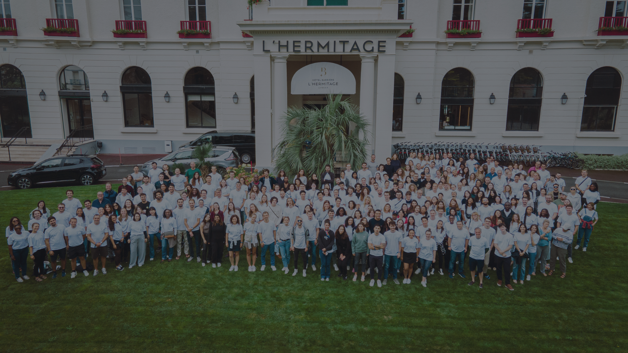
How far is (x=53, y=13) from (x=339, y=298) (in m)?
26.7

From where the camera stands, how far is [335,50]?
1620 cm

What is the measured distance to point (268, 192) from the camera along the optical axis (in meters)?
12.1

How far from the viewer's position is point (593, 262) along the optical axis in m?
10.7

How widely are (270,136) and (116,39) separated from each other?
48.0 ft

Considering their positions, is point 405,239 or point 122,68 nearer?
point 405,239

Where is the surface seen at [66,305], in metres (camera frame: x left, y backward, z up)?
(5.62, -8.55, -2.94)

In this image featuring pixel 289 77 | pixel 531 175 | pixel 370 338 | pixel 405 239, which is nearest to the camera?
pixel 370 338

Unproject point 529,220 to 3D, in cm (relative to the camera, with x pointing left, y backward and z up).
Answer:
(-570, -997, -117)

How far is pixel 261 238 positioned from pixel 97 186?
1107 cm

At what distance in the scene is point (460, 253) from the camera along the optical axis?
969 centimetres

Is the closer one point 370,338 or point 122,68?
point 370,338

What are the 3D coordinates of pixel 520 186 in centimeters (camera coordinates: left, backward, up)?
(-671, -1224, -34)

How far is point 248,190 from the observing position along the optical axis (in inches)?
501

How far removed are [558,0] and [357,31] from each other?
14.6 meters

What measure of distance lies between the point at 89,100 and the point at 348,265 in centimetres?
2377

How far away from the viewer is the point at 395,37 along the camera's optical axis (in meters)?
16.0

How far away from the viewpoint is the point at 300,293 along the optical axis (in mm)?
9156

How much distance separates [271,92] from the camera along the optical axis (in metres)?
17.0

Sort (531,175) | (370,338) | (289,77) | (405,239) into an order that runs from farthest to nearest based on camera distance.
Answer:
(289,77)
(531,175)
(405,239)
(370,338)

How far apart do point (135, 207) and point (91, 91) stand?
18502mm

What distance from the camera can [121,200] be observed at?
11.2m

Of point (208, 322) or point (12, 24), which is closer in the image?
point (208, 322)
